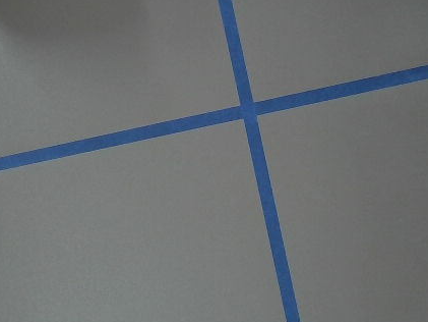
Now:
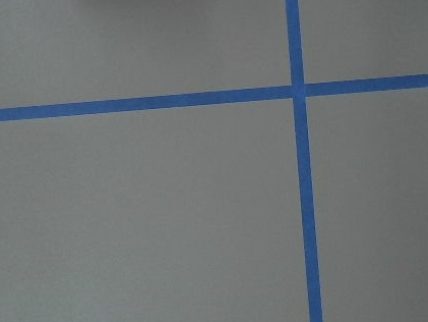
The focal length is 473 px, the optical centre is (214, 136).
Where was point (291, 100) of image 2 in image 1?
[242, 121]
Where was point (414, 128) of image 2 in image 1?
[373, 134]
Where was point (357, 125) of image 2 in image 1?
[314, 138]
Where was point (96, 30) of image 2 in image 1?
[31, 75]
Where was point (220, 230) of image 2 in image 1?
[186, 266]
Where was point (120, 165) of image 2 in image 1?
[75, 212]
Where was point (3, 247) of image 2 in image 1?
out of view
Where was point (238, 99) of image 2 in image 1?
[187, 127]
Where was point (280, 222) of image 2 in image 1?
[247, 250]
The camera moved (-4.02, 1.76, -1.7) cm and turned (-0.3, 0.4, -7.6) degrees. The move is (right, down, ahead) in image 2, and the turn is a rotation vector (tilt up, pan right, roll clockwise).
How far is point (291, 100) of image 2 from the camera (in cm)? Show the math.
In image 1: (242, 121)
Lens distortion: small
With the camera's turn undone = (242, 121) rotated by (0.3, -0.4, 7.6) degrees = (241, 122)
Disparity in x = 241 - 291 = -50 px
Pixels from centre = 241 - 214 = 27 px
Depth = (focal length * move right - pixels from centre * move ahead) / disparity = (473 * (-4.02) - 27 * (-1.7)) / (-50) = (-1901.46 - (-45.9)) / (-50) = -1855.56 / (-50) = 37.1 cm
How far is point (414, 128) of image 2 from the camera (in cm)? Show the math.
In image 1: (373, 134)
Lens distortion: small
With the camera's turn undone = (373, 134) rotated by (0.3, -0.4, 7.6) degrees = (368, 152)
Disparity in x = 368 - 414 = -46 px
Pixels from centre = 368 - 214 = 154 px
Depth = (focal length * move right - pixels from centre * move ahead) / disparity = (473 * (-4.02) - 154 * (-1.7)) / (-46) = (-1901.46 - (-261.8)) / (-46) = -1639.66 / (-46) = 35.6 cm
